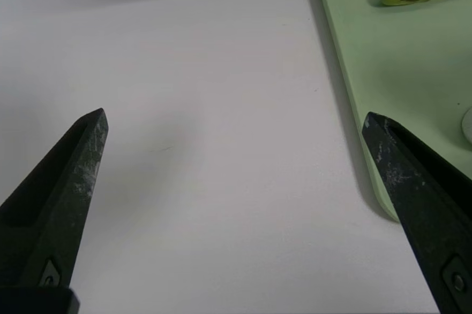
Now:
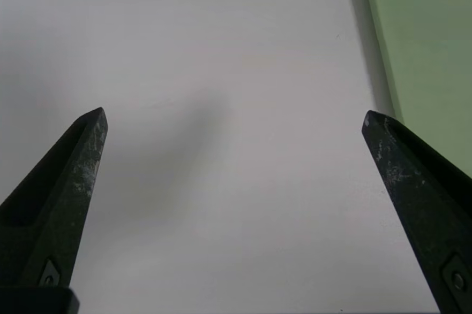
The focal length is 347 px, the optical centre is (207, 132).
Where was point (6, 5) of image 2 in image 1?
[31, 66]
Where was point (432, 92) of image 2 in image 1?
hidden
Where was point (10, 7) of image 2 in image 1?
[35, 67]
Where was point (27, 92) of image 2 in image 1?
[48, 141]
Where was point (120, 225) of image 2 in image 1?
[128, 256]
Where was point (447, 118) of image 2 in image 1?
hidden
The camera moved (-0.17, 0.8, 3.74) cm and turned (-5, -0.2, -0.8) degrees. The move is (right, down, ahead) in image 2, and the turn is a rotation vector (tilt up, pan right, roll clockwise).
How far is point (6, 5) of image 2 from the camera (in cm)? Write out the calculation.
Match in image 1: (31, 66)
Lens distortion: small
Corrected for the turn = (31, 66) rotated by (5, 0.2, 0.8) degrees = (30, 32)
Parallax in y = 32 − 5 = 27 px
Pixels from centre = 32 − 132 = -100 px
Depth = (focal length × move down − pixels from centre × move ahead) / parallax = (347 × 0.8 − (-100) × 3.74) / 27 = (277.6 − (-374)) / 27 = 651.6 / 27 = 24.1 cm
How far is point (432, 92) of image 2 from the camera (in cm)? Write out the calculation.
Match in image 1: hidden, so can't triangulate
Depth ≈ 22.7 cm
